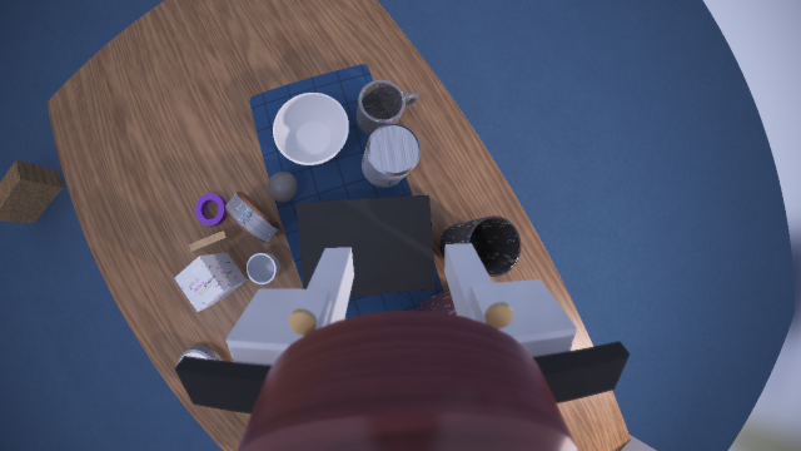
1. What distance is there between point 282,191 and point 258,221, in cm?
6.4
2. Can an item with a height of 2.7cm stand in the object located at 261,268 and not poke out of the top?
Yes.
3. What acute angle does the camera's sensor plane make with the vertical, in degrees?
80
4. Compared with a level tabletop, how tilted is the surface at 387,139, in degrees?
0
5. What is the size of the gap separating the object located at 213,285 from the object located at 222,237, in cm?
1.7
